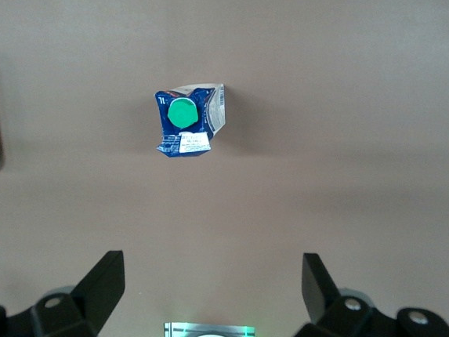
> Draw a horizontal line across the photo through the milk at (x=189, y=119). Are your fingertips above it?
No.
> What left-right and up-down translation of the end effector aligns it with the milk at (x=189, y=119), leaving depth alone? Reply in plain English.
Just 0.040 m to the left and 0.073 m up.
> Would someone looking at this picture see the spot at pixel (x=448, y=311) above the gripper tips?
No.
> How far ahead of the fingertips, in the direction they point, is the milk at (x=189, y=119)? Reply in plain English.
About 0.185 m.
